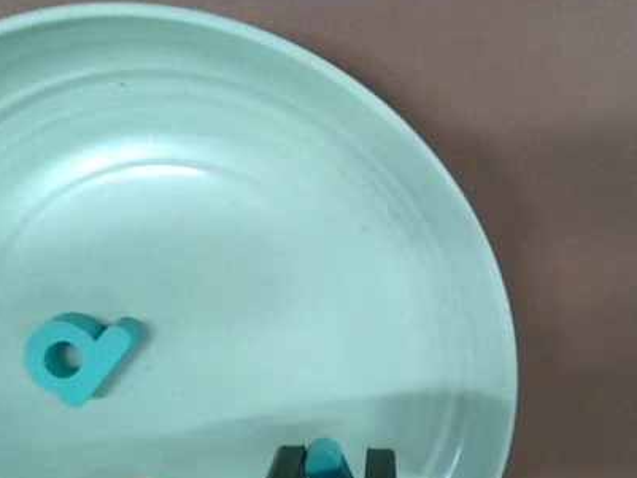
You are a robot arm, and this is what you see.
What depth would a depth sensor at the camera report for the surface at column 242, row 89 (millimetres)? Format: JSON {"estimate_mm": 164}
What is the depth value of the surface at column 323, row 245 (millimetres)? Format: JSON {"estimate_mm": 177}
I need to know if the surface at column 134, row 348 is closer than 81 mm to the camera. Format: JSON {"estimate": false}
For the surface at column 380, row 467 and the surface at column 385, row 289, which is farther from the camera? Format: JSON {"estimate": "surface at column 385, row 289"}
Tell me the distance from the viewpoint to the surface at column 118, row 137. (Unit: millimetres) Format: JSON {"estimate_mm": 176}
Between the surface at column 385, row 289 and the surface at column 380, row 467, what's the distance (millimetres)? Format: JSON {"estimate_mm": 52}
